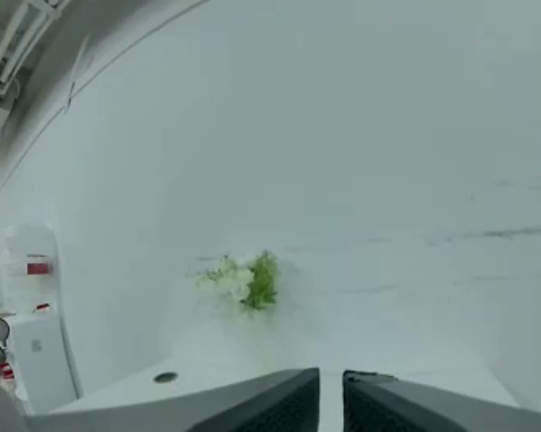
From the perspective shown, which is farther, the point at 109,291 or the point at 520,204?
the point at 109,291

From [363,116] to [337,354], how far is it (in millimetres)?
575

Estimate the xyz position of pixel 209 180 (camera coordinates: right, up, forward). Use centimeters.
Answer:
(-17.7, 10.3, 72.3)

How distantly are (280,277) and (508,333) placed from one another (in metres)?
0.550

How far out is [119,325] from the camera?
847 millimetres

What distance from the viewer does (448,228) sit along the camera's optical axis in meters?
0.423

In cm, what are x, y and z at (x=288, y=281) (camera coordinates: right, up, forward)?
(3.9, -15.7, 56.5)

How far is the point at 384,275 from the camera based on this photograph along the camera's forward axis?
468 mm

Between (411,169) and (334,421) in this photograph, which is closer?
(334,421)

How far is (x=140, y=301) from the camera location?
797mm

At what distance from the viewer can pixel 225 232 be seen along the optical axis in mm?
668

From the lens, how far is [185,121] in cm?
82.1

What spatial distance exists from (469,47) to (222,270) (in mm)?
860

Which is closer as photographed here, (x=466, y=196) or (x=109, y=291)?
(x=466, y=196)

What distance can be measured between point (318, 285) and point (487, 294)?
382 mm

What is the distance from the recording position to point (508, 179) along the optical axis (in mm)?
376

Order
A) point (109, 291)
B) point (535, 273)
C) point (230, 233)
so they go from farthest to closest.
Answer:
point (109, 291) > point (230, 233) > point (535, 273)

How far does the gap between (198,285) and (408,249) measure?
56.4 centimetres

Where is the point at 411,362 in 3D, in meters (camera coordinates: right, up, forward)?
(0.297, -0.318, 0.406)

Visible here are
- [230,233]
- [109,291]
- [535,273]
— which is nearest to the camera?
[535,273]

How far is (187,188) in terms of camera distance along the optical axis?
0.759 meters

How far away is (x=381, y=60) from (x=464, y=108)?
9.98 inches

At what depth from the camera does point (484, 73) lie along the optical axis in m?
0.431
